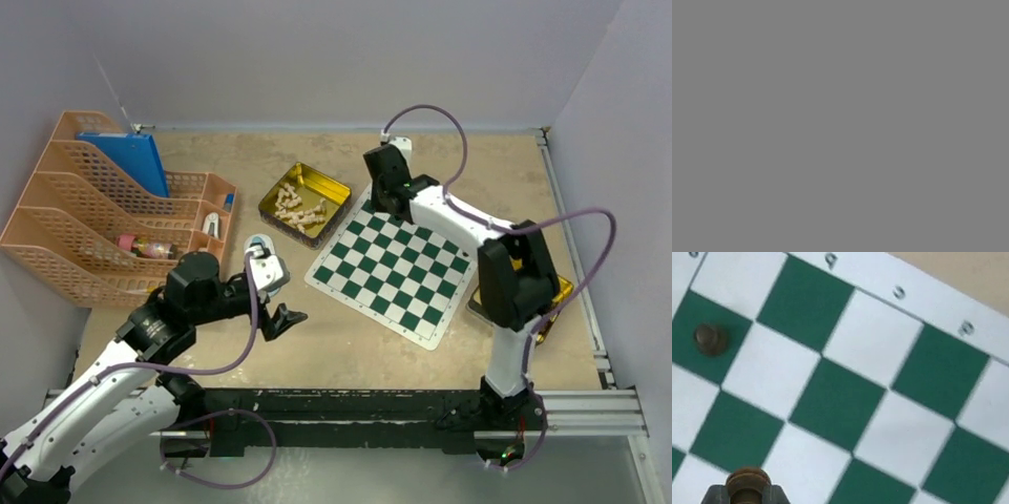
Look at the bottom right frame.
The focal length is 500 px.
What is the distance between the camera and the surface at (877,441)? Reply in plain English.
Seen from the camera, the surface at (877,441) lies at a depth of 25.2 centimeters.
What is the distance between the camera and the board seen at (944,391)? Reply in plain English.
Seen from the camera, the board seen at (944,391) lies at a depth of 25.7 centimeters.
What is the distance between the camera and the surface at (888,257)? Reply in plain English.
Seen from the camera, the surface at (888,257) lies at a depth of 25.8 centimeters.
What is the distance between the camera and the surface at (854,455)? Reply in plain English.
Seen from the camera, the surface at (854,455) lies at a depth of 25.0 centimeters.
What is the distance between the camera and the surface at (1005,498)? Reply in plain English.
Seen from the camera, the surface at (1005,498) lies at a depth of 25.8 centimeters.
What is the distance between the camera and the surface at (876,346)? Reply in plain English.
Seen from the camera, the surface at (876,346) lies at a depth of 25.5 centimeters.
